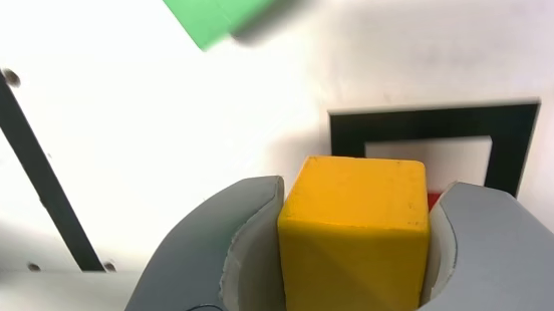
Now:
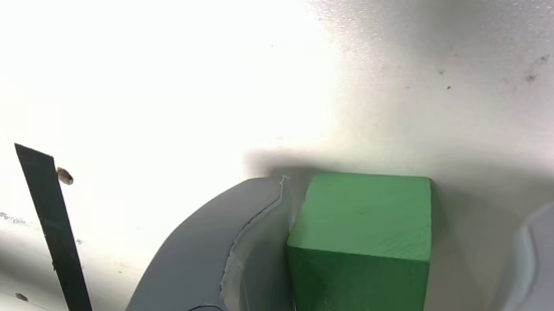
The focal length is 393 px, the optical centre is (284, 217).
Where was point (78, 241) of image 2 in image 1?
[49, 155]
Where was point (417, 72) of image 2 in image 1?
out of view
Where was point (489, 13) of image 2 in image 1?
out of view
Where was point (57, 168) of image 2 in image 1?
[3, 71]
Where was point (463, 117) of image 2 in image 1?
out of view
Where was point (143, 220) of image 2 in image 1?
[84, 92]
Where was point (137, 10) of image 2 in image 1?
out of view
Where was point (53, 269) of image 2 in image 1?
[44, 208]
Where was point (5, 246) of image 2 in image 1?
[0, 203]
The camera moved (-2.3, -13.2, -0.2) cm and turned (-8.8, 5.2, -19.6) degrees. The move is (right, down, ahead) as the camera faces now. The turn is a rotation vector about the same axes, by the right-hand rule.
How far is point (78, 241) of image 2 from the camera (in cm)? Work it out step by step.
Same point in image 1: (49, 155)
Lens distortion: small
With the camera's turn undone = (49, 155) rotated by (8.8, -5.2, 19.6) degrees = (34, -6)
Parallax in y = -6 - 241 = -247 px
Pixels from centre = -6 - 217 = -223 px
Depth = (focal length * move down - pixels from centre * move ahead) / parallax = (393 * (-13.2) - (-223) * (-0.2)) / (-247) = (-5187.6 - 44.6) / (-247) = -5232.2 / (-247) = 21.2 cm
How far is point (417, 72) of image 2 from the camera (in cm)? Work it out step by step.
Same point in image 1: out of view, so can't triangulate
Depth by eye ≈ 11.1 cm
